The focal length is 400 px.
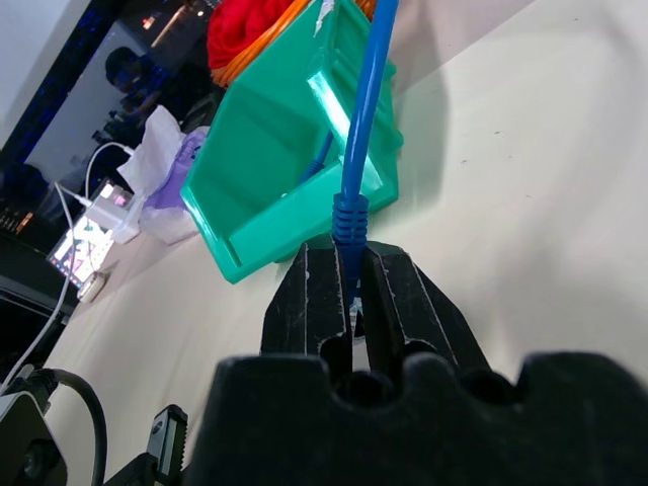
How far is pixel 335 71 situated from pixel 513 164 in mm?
94

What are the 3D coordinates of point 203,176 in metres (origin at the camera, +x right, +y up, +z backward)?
(-0.073, 0.042, -0.256)

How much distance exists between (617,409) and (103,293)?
62.2 centimetres

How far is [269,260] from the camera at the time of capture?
0.231 m

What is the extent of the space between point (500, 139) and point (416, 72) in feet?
0.367

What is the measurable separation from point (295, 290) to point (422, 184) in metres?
0.145

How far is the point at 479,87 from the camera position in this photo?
210 mm

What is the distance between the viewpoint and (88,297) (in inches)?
23.25

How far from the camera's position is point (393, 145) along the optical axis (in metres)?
0.219

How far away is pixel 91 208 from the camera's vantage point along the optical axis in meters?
0.619

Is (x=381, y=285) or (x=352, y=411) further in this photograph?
(x=381, y=285)

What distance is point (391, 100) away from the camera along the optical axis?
0.855 ft

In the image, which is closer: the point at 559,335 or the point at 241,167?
the point at 559,335

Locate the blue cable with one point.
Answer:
[359, 133]

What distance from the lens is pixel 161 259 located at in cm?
45.3

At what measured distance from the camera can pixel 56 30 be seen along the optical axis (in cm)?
74.3

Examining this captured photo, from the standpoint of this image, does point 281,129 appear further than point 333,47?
Yes

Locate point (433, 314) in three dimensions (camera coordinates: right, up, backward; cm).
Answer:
(2.1, -1.3, -7.2)
